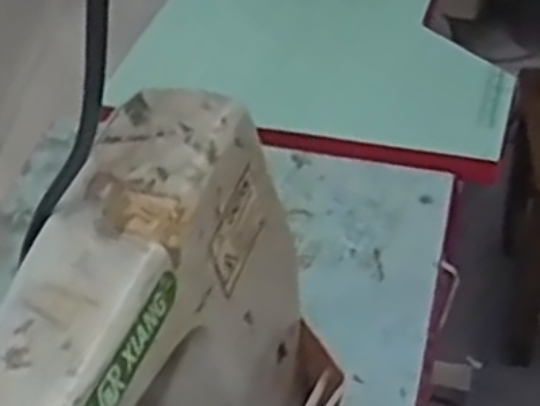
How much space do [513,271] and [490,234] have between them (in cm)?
9.3

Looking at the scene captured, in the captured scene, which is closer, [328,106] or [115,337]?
[115,337]

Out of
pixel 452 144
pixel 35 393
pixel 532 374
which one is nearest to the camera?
pixel 35 393

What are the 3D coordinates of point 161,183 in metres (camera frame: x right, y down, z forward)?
(-0.052, -0.010, 0.438)

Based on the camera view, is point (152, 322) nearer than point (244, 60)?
Yes

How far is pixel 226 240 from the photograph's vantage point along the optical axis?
18.61 inches

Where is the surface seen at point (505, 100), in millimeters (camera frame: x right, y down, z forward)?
(283, -123, 1070)

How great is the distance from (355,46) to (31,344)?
872 mm

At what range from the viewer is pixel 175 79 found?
1.338 m

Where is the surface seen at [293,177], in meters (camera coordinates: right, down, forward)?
(0.025, -0.028, 0.998)

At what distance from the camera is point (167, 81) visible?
134.2cm

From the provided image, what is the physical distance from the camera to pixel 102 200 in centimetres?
43.5

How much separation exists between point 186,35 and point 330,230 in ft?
1.562

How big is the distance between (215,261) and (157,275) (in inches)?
2.41

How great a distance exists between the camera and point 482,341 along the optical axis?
155.6 cm

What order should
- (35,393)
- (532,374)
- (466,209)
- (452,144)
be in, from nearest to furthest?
1. (35,393)
2. (452,144)
3. (466,209)
4. (532,374)

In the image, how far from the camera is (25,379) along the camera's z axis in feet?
1.207

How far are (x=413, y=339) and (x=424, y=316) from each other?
3.0cm

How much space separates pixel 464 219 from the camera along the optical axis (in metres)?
1.390

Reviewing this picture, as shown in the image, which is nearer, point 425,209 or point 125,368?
point 125,368

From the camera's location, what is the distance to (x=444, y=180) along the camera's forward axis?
0.989 meters

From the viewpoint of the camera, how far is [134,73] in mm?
1341

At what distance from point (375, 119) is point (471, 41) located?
36.75 inches
